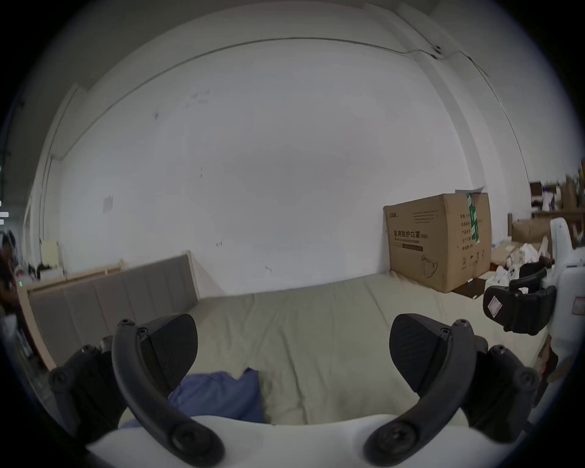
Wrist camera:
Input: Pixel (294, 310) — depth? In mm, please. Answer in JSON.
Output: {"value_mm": 828}
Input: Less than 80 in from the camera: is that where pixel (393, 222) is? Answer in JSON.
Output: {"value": true}
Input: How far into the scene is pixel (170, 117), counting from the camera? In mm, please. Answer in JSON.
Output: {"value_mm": 1139}
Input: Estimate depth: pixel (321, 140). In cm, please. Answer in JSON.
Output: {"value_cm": 118.3}
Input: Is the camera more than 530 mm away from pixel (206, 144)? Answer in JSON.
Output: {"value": true}
